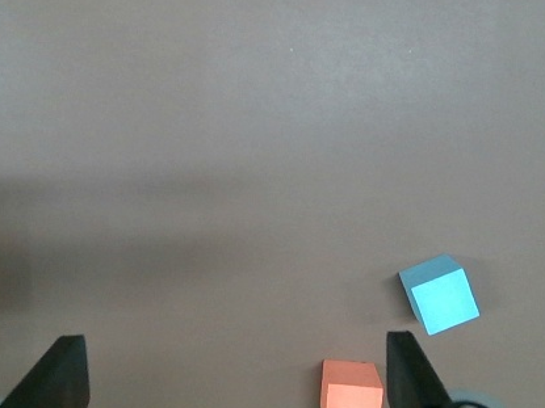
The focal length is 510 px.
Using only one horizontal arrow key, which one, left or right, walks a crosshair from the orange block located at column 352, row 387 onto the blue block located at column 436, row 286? right
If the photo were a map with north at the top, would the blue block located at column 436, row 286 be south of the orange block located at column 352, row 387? no
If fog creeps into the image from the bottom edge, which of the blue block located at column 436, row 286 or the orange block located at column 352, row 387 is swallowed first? the orange block
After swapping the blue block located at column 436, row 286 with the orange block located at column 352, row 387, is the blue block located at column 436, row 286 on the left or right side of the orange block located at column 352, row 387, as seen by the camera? left
